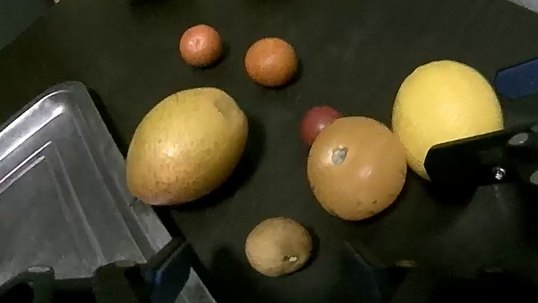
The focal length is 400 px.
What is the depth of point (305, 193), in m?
0.21
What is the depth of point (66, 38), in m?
0.36
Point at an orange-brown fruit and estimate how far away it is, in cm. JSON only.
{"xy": [356, 166], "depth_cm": 16.8}
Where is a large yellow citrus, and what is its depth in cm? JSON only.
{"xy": [447, 114], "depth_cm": 15.9}
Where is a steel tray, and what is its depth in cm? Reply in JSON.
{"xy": [10, 175], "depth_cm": 26.2}
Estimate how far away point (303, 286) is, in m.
0.18
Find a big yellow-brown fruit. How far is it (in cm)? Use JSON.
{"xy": [186, 146], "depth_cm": 18.3}
